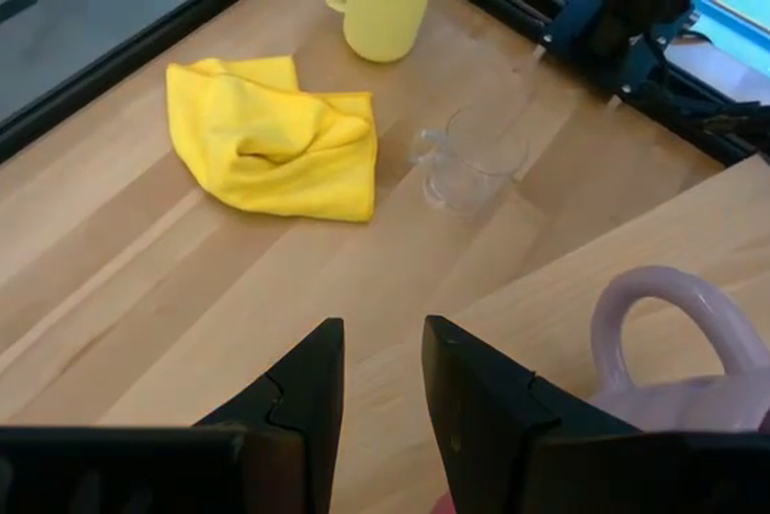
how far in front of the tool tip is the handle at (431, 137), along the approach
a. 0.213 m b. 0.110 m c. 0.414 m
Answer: c.
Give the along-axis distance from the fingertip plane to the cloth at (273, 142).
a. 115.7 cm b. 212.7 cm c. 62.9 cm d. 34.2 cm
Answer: d.
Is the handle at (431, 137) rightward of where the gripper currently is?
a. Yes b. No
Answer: a.
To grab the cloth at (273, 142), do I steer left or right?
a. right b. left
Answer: b.
